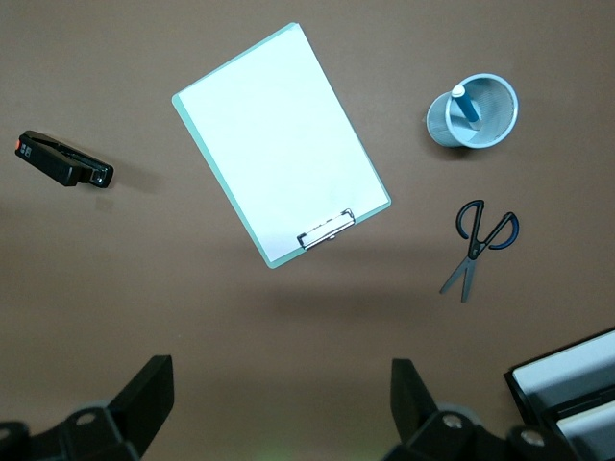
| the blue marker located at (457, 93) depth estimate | 0.439 metres. |
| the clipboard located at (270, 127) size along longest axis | 0.308 metres. |
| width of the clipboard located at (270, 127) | 0.219 metres. |
